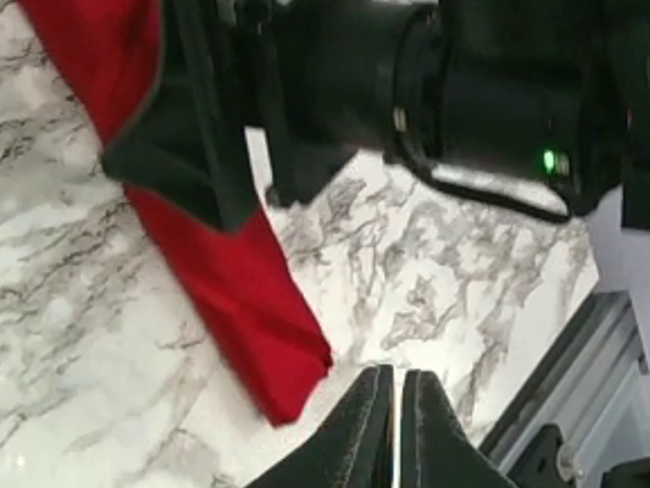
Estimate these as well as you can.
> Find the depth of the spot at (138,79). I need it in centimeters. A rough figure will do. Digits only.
38
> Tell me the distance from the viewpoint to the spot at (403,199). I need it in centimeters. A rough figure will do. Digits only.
57
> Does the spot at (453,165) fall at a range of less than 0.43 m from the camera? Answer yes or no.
Yes.
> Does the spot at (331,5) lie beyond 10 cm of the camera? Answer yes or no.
Yes.
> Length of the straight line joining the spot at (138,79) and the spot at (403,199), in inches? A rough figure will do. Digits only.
9
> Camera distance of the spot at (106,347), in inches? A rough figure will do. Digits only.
15
